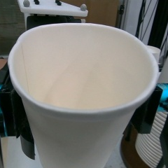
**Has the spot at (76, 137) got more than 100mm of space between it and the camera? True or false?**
false

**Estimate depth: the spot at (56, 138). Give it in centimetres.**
~6.4cm

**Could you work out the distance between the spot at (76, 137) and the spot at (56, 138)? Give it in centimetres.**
~1.0cm

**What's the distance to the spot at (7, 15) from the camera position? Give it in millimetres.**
~1713mm

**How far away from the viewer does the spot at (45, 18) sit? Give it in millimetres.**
~162mm

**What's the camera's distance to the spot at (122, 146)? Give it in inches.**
~9.9in

